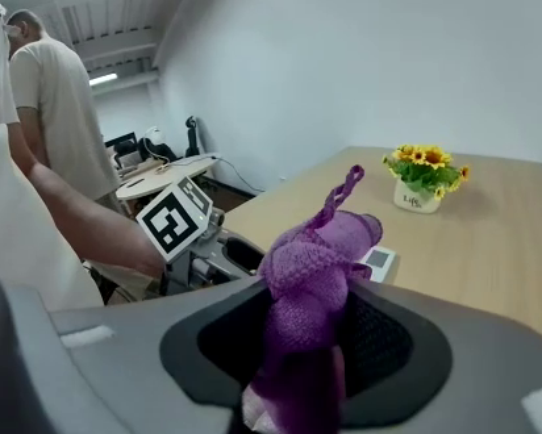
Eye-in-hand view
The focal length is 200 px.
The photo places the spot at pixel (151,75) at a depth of 3.24 m.
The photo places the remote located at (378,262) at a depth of 0.33 m.
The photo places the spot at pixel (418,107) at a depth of 0.62 m.
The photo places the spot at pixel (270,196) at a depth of 0.71 m.
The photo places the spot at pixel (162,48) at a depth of 2.48 m.
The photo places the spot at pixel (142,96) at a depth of 3.51 m.
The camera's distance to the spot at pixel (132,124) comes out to 3.65 m.
